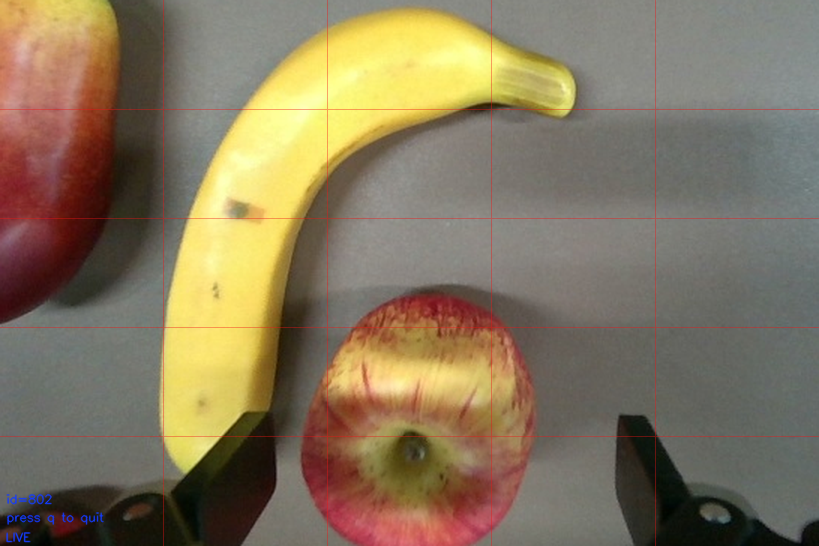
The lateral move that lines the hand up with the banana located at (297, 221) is 5.0 cm to the left.
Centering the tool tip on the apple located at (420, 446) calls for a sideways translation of 0.7 cm to the left.
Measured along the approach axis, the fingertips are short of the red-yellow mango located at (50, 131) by 1.7 cm.
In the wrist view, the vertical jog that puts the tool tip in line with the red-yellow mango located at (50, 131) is 9.0 cm up.
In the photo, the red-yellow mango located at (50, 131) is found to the left of the gripper.
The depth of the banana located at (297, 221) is 19.0 cm.
